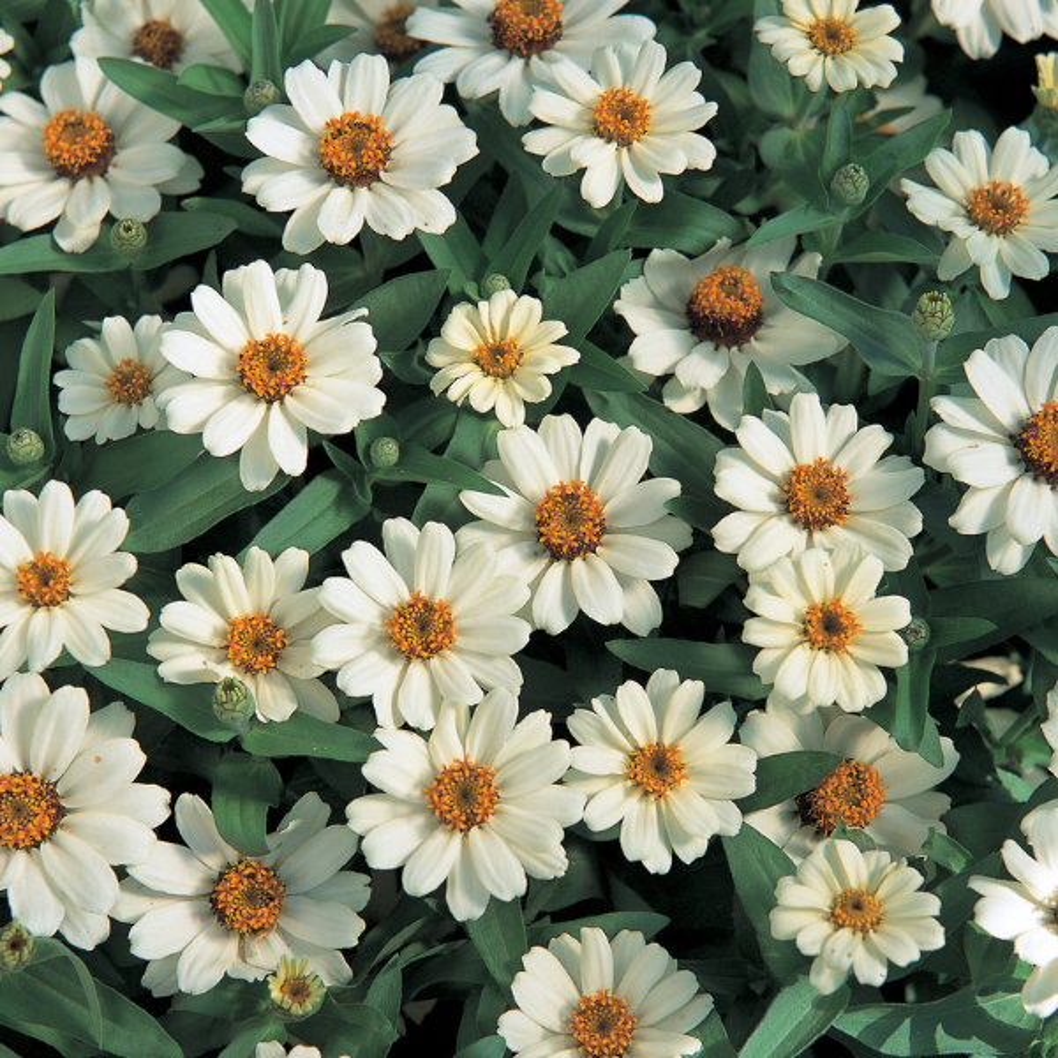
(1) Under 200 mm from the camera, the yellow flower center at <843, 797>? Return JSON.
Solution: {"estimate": false}
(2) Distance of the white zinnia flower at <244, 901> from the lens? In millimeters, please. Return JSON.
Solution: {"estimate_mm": 296}
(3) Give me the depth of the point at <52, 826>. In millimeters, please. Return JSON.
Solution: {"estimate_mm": 288}
